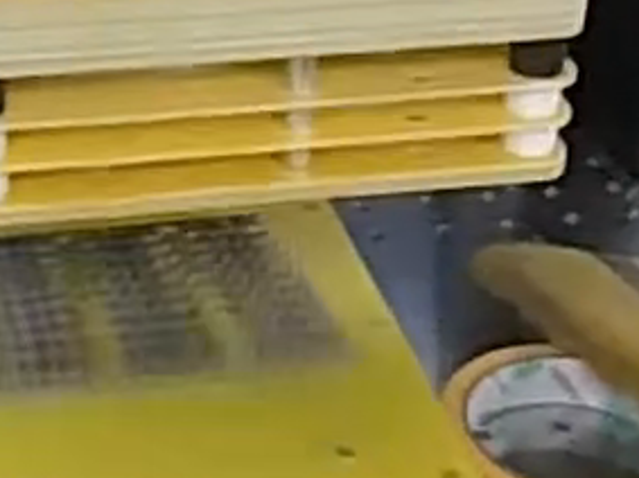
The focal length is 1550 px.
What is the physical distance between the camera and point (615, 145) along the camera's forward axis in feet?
2.403

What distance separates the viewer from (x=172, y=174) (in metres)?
0.317

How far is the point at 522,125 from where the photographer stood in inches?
13.01

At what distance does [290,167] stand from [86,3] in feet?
0.182

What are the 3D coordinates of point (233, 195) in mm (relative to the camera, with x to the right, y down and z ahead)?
(-18, -9, 323)

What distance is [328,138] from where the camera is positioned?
1.055 feet

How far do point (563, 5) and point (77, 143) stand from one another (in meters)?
0.102

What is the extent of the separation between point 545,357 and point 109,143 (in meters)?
0.297

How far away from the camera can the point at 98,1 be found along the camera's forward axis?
0.977ft

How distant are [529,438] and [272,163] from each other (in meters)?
0.290

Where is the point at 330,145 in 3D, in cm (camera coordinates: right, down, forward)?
(0.2, -1.9, 32.3)

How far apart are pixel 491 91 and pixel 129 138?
7.6 centimetres

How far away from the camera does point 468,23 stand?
0.317 meters

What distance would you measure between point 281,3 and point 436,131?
1.79 inches

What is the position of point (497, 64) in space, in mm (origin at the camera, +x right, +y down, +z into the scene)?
(37, -36, 324)

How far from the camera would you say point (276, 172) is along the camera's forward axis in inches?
12.66

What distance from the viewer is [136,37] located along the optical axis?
301mm

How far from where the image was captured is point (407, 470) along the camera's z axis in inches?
16.02
